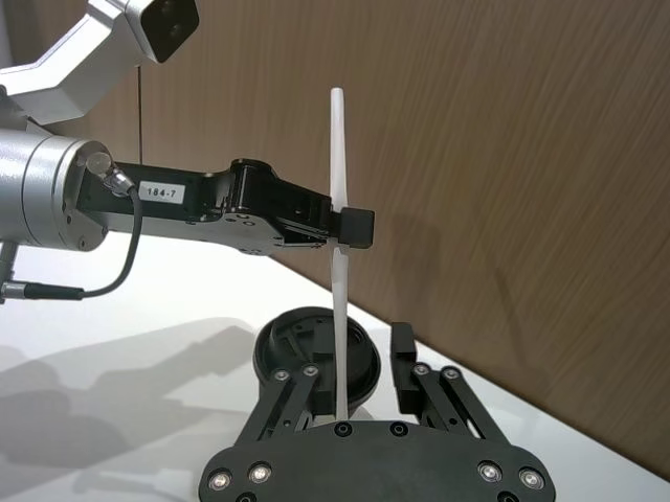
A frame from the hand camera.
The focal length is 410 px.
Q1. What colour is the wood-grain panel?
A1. Brown

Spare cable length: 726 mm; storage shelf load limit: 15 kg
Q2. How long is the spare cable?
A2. 726 mm

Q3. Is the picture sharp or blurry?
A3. Mostly sharp

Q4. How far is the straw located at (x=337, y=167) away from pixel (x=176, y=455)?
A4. 23 cm

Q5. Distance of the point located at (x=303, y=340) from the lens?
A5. 27 cm

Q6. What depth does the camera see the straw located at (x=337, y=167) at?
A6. 24 cm

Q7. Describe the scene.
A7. A silver and black robot arm reaches in from the left, its gripper holding a thin, upright white stick. Another dark gripper with open jaws is at the bottom, near a round black object on a white surface. A wood-grain panel fills the background.

